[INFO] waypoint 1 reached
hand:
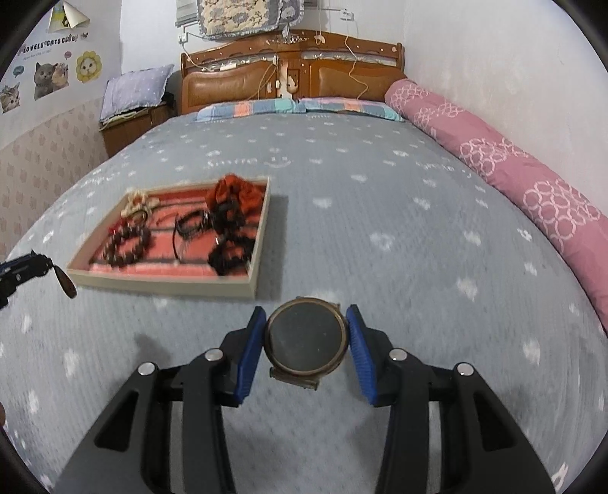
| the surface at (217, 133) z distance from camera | 86.9 centimetres |
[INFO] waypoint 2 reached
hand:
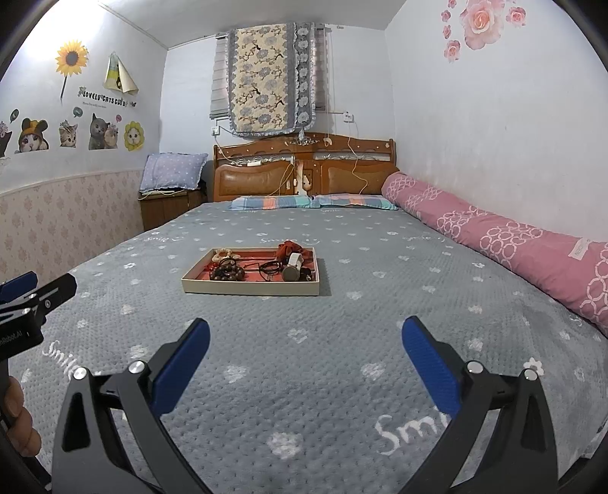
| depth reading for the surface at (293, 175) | 206.2 centimetres |
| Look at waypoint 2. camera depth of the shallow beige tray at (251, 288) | 50.7 centimetres |
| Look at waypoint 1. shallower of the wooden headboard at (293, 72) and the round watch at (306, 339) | The round watch |
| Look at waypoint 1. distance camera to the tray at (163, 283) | 23.1 centimetres |
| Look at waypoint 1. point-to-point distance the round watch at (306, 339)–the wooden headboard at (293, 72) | 183.5 centimetres |
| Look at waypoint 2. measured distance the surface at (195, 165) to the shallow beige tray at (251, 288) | 191.1 centimetres |
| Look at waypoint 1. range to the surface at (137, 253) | 29.0 centimetres |
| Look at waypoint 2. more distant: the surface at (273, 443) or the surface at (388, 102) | The surface at (388, 102) |
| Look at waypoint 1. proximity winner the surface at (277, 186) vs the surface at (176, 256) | The surface at (176, 256) |
